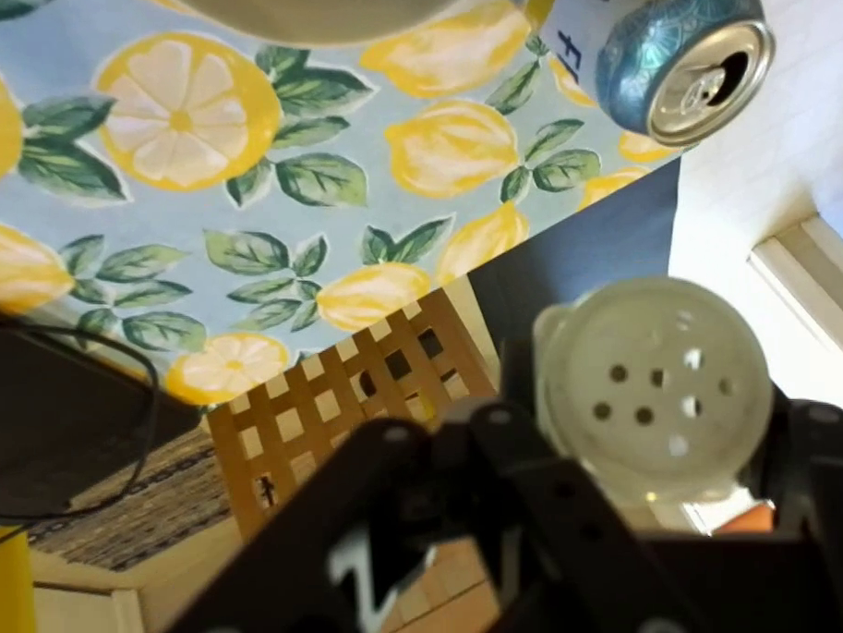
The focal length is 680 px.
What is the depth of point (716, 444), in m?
0.132
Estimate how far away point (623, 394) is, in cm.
13.5
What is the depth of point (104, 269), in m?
0.335
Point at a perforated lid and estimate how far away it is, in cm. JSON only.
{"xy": [653, 380], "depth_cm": 13.7}
